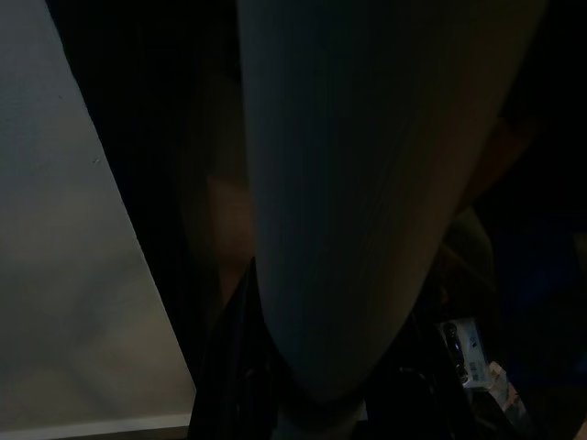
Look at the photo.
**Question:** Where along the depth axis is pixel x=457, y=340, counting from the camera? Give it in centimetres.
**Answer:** 58.6 centimetres

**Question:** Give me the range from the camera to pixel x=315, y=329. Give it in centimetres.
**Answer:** 6.1 centimetres

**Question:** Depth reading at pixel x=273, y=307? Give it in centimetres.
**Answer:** 6.4 centimetres

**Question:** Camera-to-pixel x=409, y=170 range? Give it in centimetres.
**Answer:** 4.9 centimetres

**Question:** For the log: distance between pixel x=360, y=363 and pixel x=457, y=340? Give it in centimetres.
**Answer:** 59.6 centimetres

